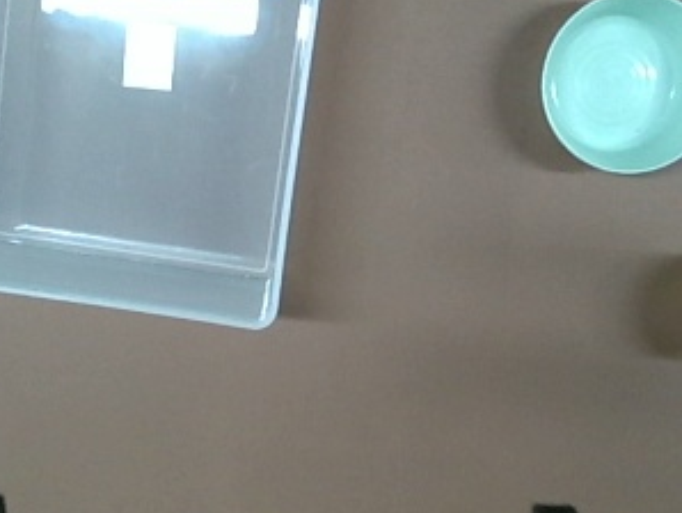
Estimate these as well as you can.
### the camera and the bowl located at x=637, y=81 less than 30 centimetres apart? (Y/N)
N

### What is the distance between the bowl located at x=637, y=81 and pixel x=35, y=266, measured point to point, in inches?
They're about 17.2 inches apart.

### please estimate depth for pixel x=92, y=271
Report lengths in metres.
That's 0.607 metres.

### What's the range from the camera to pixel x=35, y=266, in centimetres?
I'd say 59.5 centimetres.

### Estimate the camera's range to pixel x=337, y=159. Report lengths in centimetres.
Roughly 63.6 centimetres from the viewpoint.

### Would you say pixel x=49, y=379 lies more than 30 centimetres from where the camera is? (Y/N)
Y

